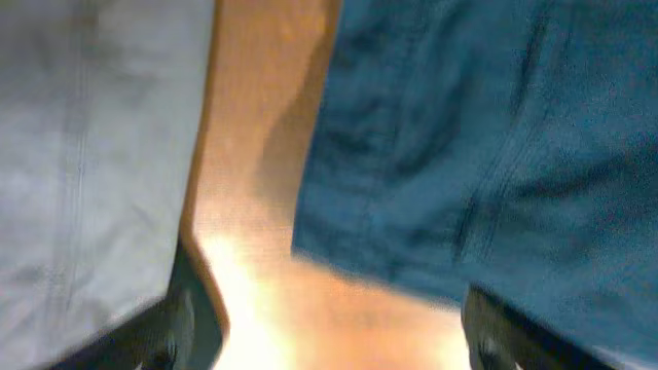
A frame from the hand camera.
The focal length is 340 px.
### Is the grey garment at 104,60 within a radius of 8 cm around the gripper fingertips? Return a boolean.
False

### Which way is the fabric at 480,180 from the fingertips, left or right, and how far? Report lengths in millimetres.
Right: 86 mm

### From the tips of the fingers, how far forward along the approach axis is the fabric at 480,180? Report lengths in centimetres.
About 10.0 cm

